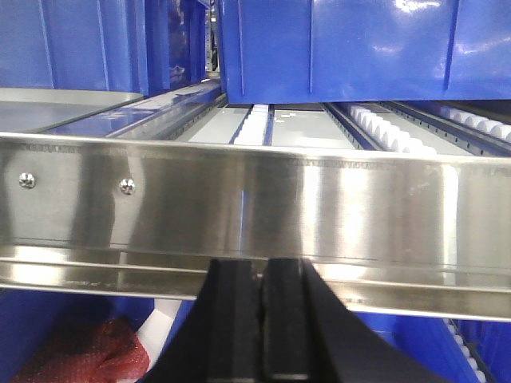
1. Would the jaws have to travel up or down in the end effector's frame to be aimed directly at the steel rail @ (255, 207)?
Down.
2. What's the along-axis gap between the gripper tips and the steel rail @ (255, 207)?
3.6 inches.
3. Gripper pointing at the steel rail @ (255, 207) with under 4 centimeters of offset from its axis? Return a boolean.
True
